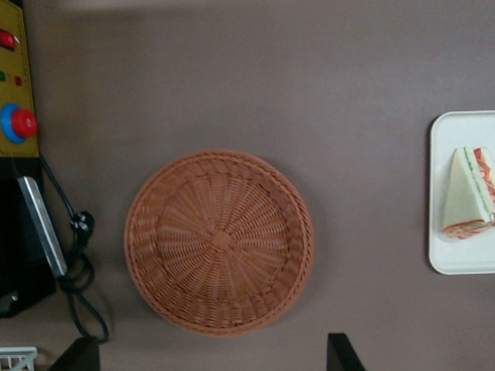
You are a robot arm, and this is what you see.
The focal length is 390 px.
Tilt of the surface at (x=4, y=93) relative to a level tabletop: 88°
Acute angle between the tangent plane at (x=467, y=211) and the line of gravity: 17°
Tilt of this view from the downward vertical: 6°
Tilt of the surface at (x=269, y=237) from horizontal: 4°
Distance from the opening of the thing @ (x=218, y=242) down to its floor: 4.6 cm
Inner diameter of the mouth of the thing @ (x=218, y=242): 27.7 cm
